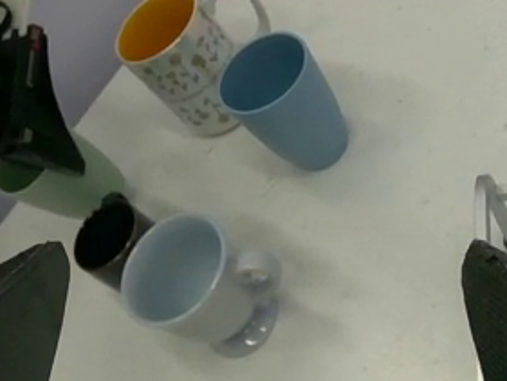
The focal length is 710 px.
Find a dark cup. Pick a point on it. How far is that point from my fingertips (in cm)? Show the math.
Where the fingertips would meet: at (260, 244), depth: about 14.9 cm
Dark cup: at (114, 228), depth: about 57.1 cm
Forward = object depth - fingertip depth = 57.1 - 14.9 = 42.2 cm
Right of the fingertips: about -12.1 cm
Down from the fingertips: about 3.8 cm
Distance = sqrt(forward^2 + right^2 + down^2) = sqrt(42.2^2 + (-12.1)^2 + 3.8^2) = 44.1 cm
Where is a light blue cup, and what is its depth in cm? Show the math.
Position in the image: (302, 112)
Edge pixels: (240, 50), (342, 152)
Size in the image = sqrt((342 - 240)^2 + (152 - 50)^2) = 144 px
Real size: about 11.6 cm
Depth = focal length * real size / size in the image = 710 * 11.6 / 144 = 57.2 cm
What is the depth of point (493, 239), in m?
0.479
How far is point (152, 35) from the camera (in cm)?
64.5
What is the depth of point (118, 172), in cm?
66.7
